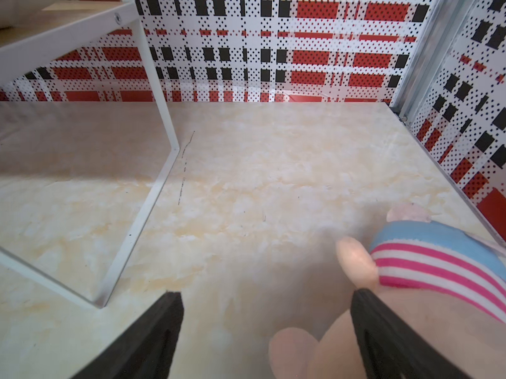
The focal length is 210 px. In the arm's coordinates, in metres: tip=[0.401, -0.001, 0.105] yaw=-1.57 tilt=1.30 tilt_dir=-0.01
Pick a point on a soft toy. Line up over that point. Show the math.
Soft toy: at (444, 262)
Where the gripper would land: (264, 358)
Error right in the image ≈ 0.108 m
Error up in the image ≈ 0.030 m
Image right, in the arm's axes = (cos(yaw), sin(yaw)) = (cos(-1.57), sin(-1.57)) = (0.001, -1.000)
Image up, in the arm's axes = (-sin(yaw), cos(yaw)) = (1.000, 0.001)
Move = error right × image right + error up × image up = 0.108 × (0.001, -1.000) + 0.030 × (1.000, 0.001) = (0.030, -0.108) m
Target = tip + move = (0.401, -0.001) + (0.030, -0.108) = (0.431, -0.109) m
Length of the move = √(0.030² + (-0.108)²) = 0.112 m
Lined up to begin with (within 0.02 m)? 0.112 ≥ 0.02, so no
